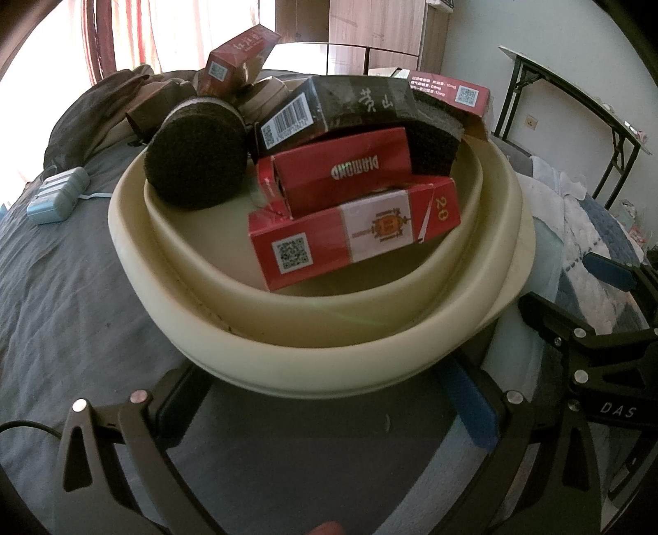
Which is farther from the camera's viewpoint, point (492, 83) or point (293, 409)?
point (492, 83)

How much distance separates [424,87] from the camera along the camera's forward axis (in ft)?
0.41

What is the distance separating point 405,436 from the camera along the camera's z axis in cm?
9.0

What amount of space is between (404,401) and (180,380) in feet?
0.31

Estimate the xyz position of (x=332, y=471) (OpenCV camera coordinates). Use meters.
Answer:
(0.003, 0.087, 0.082)

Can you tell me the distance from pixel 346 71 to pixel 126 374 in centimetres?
194.8

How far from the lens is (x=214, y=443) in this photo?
86mm

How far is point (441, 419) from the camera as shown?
0.09 m

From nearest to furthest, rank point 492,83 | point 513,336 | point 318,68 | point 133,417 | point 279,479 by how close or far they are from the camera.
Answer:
point 133,417 < point 279,479 < point 513,336 < point 492,83 < point 318,68

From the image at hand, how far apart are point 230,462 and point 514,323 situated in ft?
0.55

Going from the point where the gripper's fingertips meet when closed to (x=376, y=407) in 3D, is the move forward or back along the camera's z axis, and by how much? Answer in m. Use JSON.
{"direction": "back", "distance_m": 0.031}

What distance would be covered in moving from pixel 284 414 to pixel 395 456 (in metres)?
0.05

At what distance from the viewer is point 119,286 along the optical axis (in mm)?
131

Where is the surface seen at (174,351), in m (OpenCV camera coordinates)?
(-0.079, 0.044, 0.110)

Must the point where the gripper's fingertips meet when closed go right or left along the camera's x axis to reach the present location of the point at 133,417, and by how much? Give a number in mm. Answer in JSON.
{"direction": "left", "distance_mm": 61}

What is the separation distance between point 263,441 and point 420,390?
0.08 meters

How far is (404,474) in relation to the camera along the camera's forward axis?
0.08 m

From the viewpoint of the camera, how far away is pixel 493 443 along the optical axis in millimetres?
53

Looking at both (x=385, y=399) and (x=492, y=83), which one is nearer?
(x=385, y=399)

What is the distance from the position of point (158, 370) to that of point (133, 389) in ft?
0.07

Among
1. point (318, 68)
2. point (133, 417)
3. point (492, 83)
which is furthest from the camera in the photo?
point (318, 68)

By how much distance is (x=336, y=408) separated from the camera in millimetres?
99

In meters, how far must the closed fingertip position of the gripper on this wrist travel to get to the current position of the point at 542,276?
0.16

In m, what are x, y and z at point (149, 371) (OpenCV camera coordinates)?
(-0.094, 0.055, 0.102)

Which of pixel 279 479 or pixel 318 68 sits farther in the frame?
pixel 318 68

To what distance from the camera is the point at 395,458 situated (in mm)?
84

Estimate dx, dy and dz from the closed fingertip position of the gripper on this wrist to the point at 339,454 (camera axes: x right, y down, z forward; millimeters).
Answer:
(6, 46, -44)
